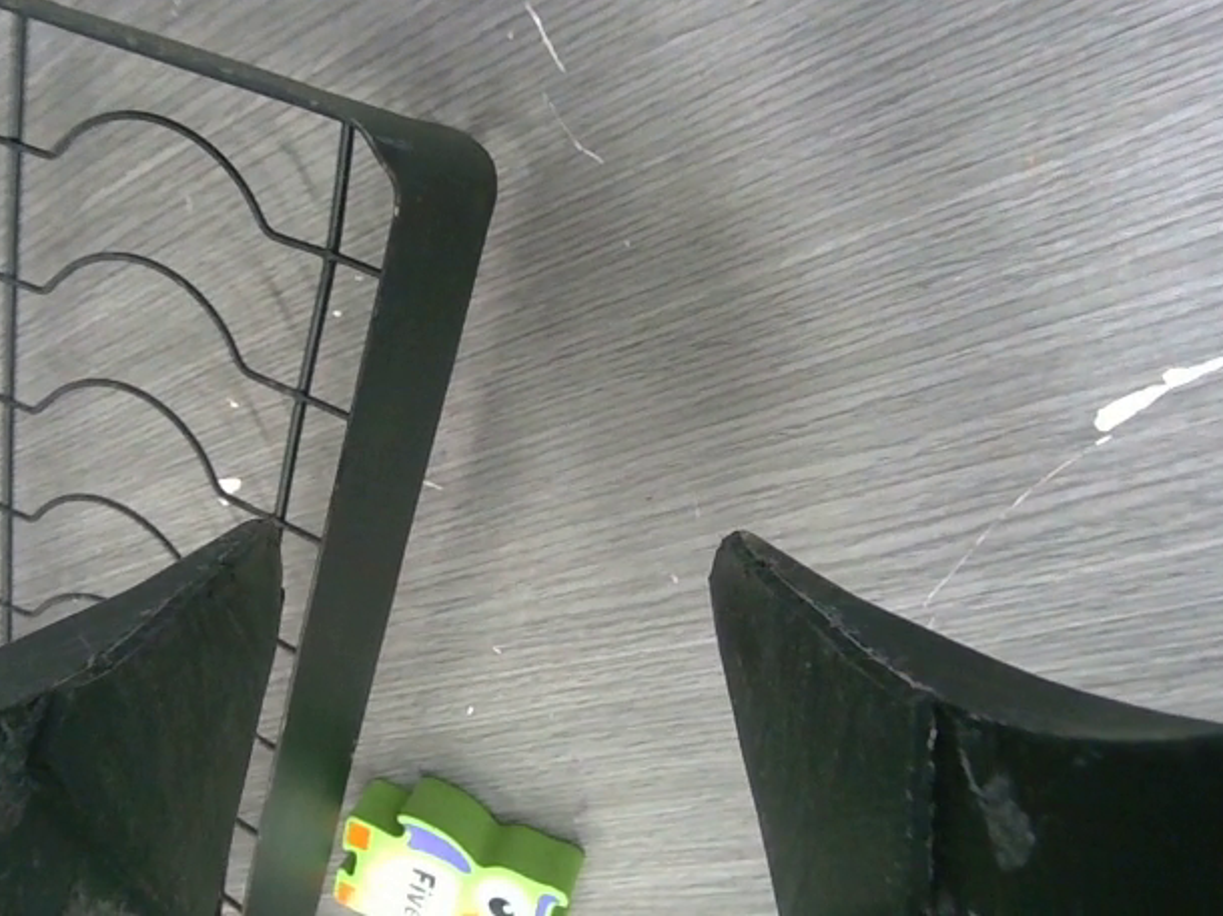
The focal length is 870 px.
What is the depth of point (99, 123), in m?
0.233
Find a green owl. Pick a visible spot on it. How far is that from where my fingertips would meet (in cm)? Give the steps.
Where the fingertips would meet: pixel (495, 551), depth: about 14.9 cm
Green owl: pixel (438, 864), depth: about 25.1 cm
Forward = object depth - fingertip depth = 25.1 - 14.9 = 10.2 cm
Right of the fingertips: about -1.9 cm
Down from the fingertips: about 10.4 cm
Straight-line distance = sqrt(forward^2 + right^2 + down^2) = sqrt(10.2^2 + (-1.9)^2 + 10.4^2) = 14.7 cm
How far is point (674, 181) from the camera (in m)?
0.192
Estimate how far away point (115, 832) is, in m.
0.087
